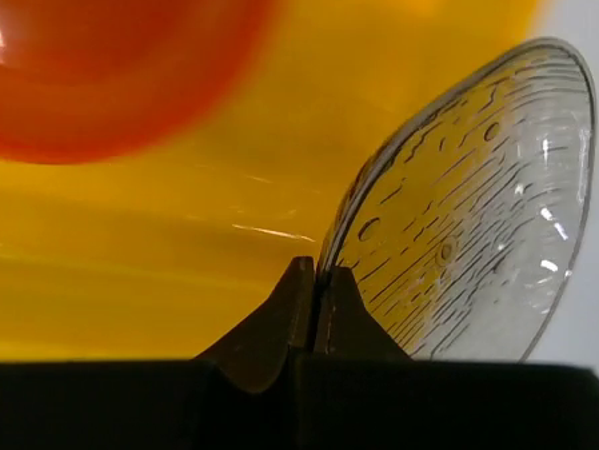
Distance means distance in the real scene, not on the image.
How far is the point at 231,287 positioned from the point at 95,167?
0.09 metres

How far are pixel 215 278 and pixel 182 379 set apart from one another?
9.22 inches

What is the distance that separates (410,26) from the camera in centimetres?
25.4

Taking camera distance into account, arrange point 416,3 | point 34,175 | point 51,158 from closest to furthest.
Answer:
point 51,158
point 34,175
point 416,3

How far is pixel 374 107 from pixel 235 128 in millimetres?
72

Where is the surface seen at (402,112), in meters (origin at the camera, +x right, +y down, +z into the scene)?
(0.054, -0.059, 0.270)

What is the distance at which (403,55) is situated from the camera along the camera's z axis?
0.26m

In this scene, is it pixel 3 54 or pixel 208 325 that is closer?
pixel 3 54

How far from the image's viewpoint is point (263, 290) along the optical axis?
0.28 m

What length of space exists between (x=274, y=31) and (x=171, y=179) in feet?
0.27

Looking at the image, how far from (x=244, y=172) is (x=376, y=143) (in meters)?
0.07

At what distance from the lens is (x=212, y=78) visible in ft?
0.76

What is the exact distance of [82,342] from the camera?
0.656 ft

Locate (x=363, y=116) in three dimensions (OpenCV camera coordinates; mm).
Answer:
(33, -55, 264)

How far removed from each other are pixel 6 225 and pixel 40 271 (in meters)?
0.02

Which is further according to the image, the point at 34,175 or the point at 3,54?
the point at 34,175

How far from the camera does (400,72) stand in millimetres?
261

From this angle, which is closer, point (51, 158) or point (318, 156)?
point (51, 158)

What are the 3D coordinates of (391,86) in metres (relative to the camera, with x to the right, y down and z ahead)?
(0.047, -0.071, 0.263)

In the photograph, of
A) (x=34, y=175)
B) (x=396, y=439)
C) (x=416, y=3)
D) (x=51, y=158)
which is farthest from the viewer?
(x=416, y=3)

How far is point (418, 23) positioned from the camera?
0.835 feet

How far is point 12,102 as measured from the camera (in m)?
0.20

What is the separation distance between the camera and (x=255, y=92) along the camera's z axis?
0.24m
